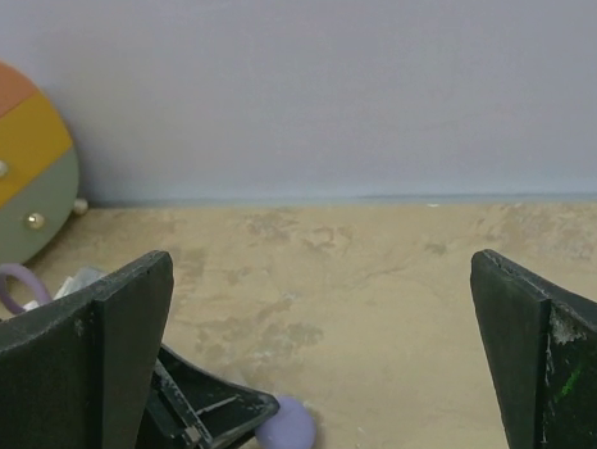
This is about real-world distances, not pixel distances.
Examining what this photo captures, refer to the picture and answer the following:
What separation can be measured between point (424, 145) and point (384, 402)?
287 millimetres

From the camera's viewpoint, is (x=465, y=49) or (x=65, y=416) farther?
(x=465, y=49)

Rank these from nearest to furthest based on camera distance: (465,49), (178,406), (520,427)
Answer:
(520,427)
(178,406)
(465,49)

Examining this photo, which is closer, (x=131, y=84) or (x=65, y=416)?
(x=65, y=416)

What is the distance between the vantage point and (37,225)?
24.57 inches

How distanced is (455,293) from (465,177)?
0.161m

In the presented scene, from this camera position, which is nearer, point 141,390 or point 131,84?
point 141,390

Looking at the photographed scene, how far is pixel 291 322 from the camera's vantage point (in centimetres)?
49.4

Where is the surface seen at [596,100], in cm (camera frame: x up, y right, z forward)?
(12.2, 29.3, 47.3)

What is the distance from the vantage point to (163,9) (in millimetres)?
537

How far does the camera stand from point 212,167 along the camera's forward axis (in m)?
0.669

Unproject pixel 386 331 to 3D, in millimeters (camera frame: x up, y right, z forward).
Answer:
(-98, 81, 461)

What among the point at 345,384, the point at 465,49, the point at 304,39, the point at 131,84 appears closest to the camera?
the point at 345,384

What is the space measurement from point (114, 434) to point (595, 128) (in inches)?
20.93

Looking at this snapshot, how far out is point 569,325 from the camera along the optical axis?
8.9cm

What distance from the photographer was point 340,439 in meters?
0.397

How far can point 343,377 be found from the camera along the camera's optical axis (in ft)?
1.430

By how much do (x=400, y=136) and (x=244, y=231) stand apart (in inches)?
8.49

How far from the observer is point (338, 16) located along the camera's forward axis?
487 mm

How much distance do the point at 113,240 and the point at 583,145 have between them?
566 millimetres

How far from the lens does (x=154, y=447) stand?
30.9cm

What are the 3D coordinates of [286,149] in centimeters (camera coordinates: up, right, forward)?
(9.2, -1.4, 61.8)

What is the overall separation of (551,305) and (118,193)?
72.5 cm
